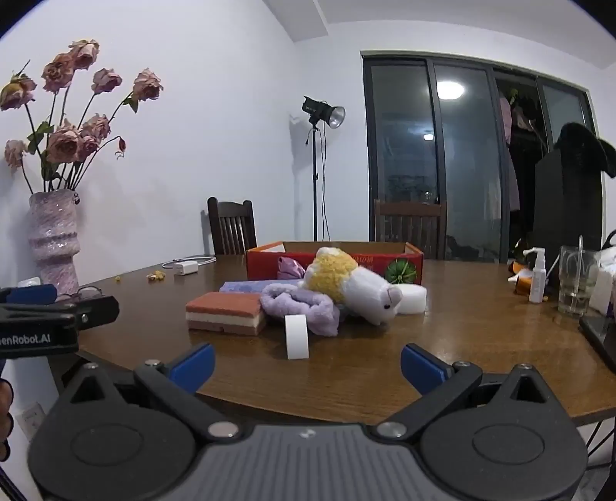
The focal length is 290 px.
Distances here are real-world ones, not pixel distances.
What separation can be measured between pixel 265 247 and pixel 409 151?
1.961m

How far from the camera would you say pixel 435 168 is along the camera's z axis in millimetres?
2043

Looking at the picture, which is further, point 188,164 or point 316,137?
point 316,137

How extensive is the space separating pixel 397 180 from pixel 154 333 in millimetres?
2219

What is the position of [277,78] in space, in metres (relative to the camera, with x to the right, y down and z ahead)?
(-0.235, -1.460, 1.712)

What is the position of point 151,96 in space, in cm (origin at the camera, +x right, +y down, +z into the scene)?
(-36.6, -42.3, 49.2)

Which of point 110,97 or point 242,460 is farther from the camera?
point 110,97

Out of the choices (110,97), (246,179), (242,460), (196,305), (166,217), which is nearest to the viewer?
(242,460)

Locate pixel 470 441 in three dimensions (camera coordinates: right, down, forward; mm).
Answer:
(34, 35, 47)

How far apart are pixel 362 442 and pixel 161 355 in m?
0.280

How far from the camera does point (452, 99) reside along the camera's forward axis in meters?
1.830

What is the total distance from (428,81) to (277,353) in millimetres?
2558

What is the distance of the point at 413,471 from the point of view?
42 millimetres

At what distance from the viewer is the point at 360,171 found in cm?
208.7

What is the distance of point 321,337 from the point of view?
322 millimetres

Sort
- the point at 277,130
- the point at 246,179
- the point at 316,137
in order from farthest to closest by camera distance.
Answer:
1. the point at 316,137
2. the point at 277,130
3. the point at 246,179

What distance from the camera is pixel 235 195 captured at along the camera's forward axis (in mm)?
1391

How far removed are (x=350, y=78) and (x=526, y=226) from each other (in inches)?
90.84

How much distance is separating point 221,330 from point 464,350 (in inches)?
11.01

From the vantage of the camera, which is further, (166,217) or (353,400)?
(166,217)

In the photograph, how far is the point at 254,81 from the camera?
1417 mm

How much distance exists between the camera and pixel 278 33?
1.619 m

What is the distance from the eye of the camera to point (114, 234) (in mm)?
700
